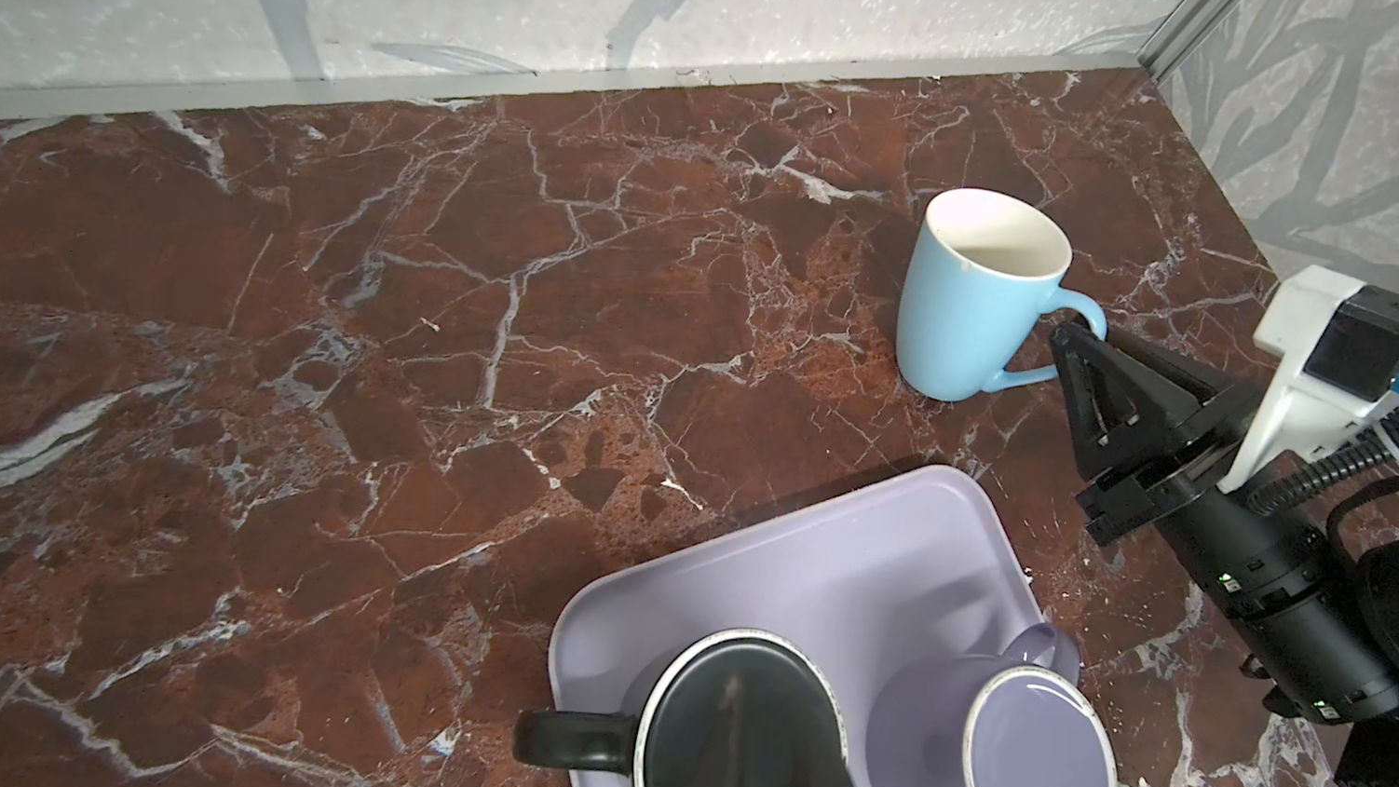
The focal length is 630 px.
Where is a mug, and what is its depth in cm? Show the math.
Position in the image: (972, 299)
Endpoints: (899, 308), (1067, 268)
Apparent size = sqrt((1067 - 899)**2 + (308 - 268)**2) = 173 px
True size ~ 9.4 cm
Distance from the camera = focal length * true size / apparent size = 630 * 9.4 / 173 = 34.2 cm
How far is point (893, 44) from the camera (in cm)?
57.9
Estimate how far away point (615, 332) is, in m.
0.386
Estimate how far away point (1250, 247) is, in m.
0.601
